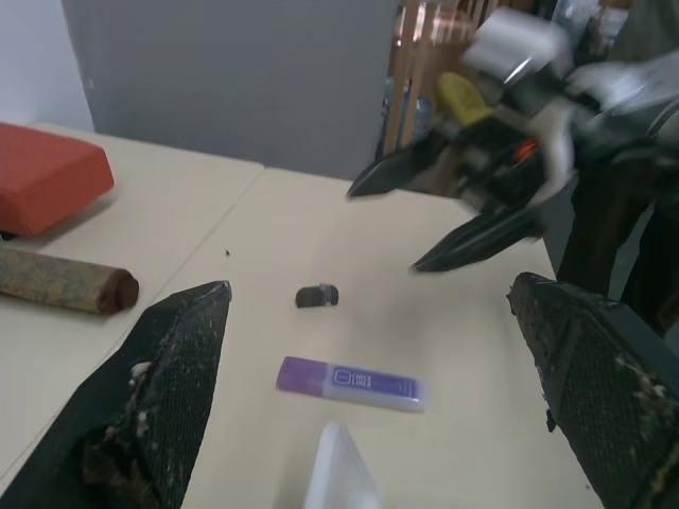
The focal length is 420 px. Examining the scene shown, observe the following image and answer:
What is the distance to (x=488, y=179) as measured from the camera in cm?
25.5

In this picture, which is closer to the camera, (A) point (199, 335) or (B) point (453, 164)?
(A) point (199, 335)

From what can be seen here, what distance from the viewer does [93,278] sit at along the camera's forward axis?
33.5 centimetres

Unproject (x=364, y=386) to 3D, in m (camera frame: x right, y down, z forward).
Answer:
(0.018, 0.097, 0.315)

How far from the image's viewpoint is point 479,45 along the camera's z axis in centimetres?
21.5

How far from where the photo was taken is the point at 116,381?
61 mm

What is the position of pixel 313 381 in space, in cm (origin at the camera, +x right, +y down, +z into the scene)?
(-2.1, 9.3, 31.6)

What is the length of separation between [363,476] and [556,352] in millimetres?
192

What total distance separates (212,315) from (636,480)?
3.15 inches

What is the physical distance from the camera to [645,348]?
65mm

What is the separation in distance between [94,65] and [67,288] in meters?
0.621

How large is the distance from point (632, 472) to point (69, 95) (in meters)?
0.889

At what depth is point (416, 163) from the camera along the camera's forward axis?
0.273 m

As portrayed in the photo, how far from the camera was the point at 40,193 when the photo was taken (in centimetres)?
40.0

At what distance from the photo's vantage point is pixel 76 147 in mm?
444

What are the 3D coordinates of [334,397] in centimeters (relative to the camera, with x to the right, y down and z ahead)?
(-0.5, 10.3, 31.1)

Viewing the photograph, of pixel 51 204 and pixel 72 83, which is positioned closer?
pixel 51 204

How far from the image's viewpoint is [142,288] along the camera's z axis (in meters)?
0.384

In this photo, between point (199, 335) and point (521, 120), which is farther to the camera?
point (521, 120)

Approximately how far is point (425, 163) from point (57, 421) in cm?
25.1

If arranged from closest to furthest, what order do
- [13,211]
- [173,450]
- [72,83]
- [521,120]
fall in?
[173,450] < [521,120] < [13,211] < [72,83]

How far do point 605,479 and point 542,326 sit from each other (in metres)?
0.030

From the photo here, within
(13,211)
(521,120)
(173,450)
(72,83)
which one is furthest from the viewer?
(72,83)
